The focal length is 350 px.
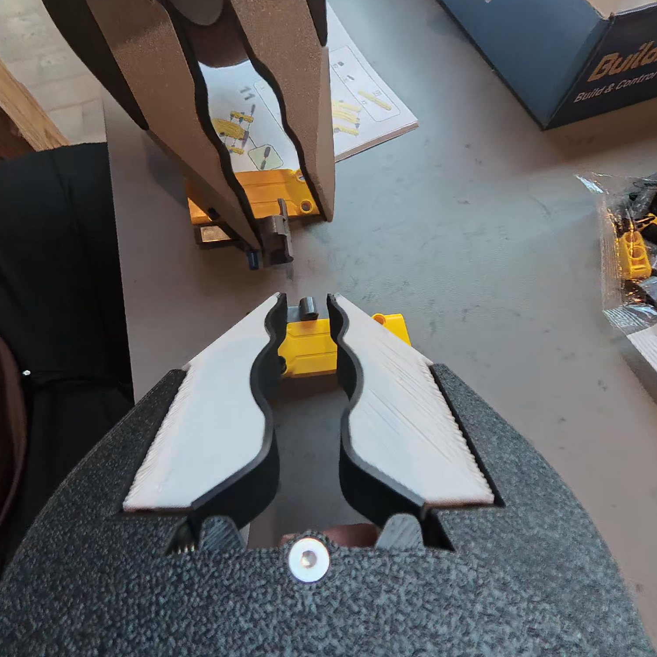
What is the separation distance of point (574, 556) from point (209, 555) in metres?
0.057

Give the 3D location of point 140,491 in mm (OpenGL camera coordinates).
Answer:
(-35, -30, -63)

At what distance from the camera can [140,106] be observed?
0.434ft

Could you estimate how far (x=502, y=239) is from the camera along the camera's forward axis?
0.194 m

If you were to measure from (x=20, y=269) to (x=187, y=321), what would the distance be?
0.234m

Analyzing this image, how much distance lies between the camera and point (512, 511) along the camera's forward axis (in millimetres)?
63

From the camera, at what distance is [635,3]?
181mm

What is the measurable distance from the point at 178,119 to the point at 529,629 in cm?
17.1

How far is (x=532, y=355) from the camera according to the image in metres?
0.169

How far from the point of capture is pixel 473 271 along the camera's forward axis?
186mm

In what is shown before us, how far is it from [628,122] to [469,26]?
0.121 meters

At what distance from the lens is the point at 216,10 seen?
14.7cm

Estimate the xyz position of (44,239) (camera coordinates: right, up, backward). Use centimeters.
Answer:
(-25.8, 8.0, -30.7)

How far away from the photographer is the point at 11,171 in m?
0.329

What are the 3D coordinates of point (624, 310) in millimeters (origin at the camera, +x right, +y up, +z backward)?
(138, 8, -174)

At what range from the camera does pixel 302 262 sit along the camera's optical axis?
0.187 m

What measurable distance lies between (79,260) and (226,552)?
1.159ft

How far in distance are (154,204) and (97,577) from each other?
0.646ft
